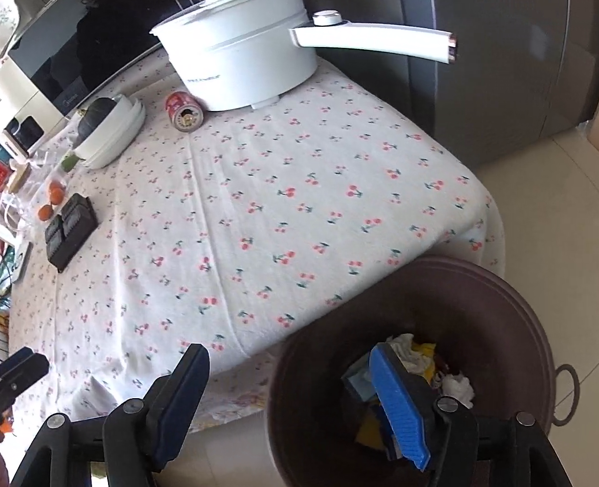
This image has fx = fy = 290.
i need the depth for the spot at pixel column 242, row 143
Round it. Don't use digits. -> thirty-five centimetres
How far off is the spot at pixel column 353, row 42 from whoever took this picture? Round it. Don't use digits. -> twenty-nine centimetres
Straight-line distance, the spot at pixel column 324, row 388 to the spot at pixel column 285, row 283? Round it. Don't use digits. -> twenty-one centimetres
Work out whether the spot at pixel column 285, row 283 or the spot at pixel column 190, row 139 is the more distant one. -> the spot at pixel column 190, row 139
